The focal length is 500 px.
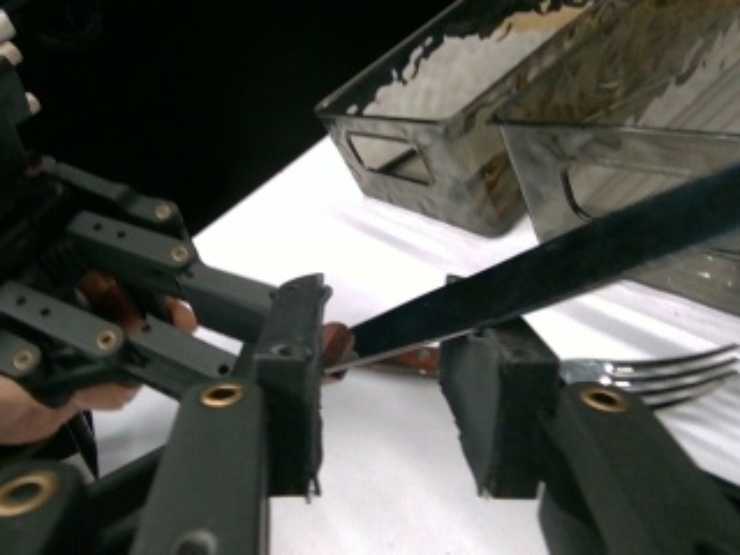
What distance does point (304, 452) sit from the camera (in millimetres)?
78

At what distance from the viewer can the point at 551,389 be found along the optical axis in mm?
71

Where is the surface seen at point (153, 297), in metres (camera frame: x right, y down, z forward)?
(-0.080, 0.007, 0.180)

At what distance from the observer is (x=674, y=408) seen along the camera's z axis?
177mm

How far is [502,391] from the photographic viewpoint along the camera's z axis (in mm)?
70

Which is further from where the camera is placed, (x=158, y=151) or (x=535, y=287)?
(x=158, y=151)

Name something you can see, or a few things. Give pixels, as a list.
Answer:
- blade (586, 257)

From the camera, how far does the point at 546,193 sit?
0.23 m

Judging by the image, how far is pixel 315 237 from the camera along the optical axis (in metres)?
0.39

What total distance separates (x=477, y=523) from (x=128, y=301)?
15.0 centimetres

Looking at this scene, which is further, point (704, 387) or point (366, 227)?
point (366, 227)

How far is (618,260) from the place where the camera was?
0.08m

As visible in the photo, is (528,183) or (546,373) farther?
(528,183)

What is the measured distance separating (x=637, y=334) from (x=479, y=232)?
109mm

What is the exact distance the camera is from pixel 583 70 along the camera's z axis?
0.842 feet

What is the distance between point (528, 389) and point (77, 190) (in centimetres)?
16.4

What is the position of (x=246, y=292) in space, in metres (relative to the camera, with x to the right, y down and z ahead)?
(-0.036, 0.004, 0.142)

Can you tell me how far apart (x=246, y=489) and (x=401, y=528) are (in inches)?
6.05
